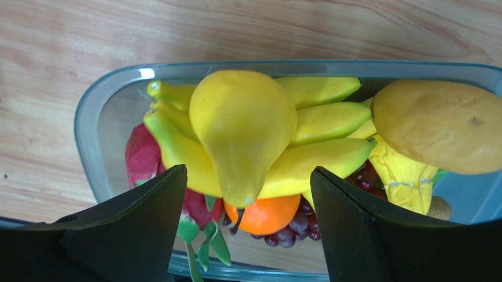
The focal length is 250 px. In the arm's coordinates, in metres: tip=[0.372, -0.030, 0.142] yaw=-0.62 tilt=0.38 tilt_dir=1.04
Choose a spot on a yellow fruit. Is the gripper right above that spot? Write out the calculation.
Yellow fruit: at (241, 129)
Spot straight below the gripper: (246, 168)
Gap right in the picture ≈ -0.003 m
Gap up in the picture ≈ 0.021 m
Picture right, in the arm's axes = (cos(yaw), sin(yaw)) = (cos(-0.62), sin(-0.62)) = (0.814, -0.581)
Picture up, in the arm's axes = (-sin(yaw), cos(yaw)) = (0.581, 0.814)
Move = gap right × picture right + gap up × picture up = -0.003 × (0.814, -0.581) + 0.021 × (0.581, 0.814) = (0.010, 0.019) m
New position = tip + move = (0.372, -0.030) + (0.010, 0.019) = (0.382, -0.011) m
Length of the move = √(0.010² + 0.019²) = 0.021 m
Lined up (within 0.02 m)? 0.021 ≥ 0.02, so no
